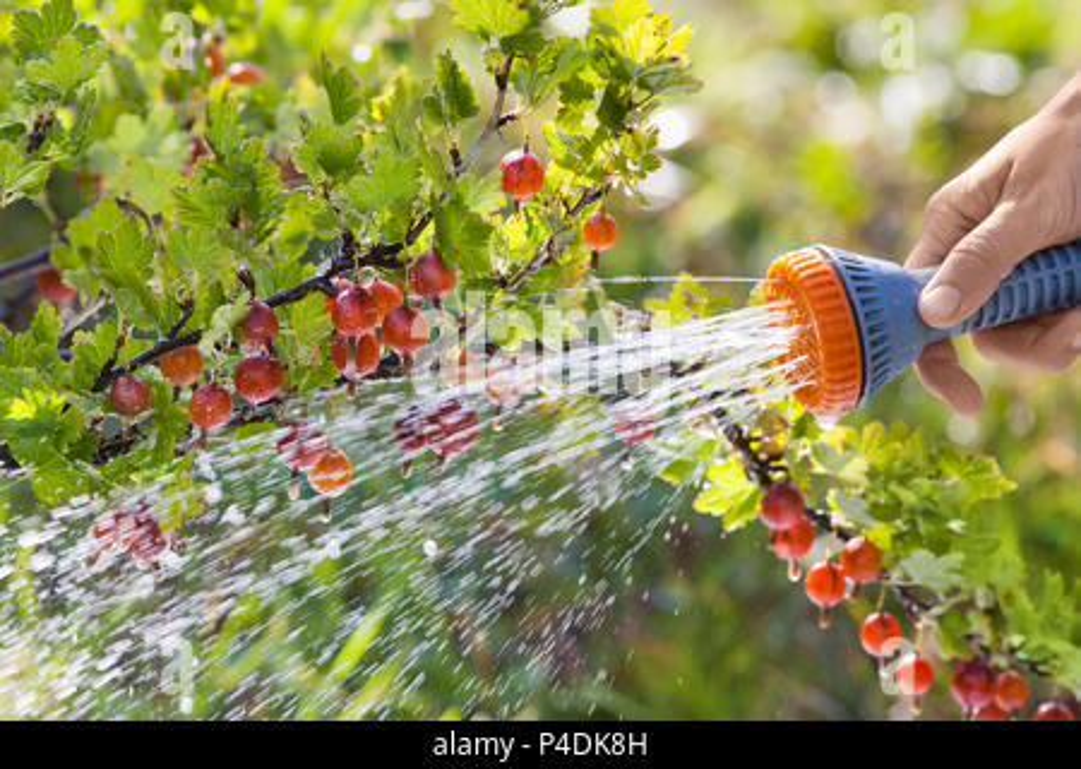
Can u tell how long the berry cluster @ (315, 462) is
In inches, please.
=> About 1.1 inches, I think.
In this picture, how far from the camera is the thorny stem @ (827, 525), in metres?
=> 0.631 metres from the camera.
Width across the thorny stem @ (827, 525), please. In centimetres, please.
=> The thorny stem @ (827, 525): about 0.4 centimetres.
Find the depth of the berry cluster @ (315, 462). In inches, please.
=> Close to 20.9 inches.
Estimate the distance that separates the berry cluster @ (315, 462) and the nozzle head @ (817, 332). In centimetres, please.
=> Close to 16.3 centimetres.
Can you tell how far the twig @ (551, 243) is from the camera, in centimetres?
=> Maybe 52.1 centimetres.
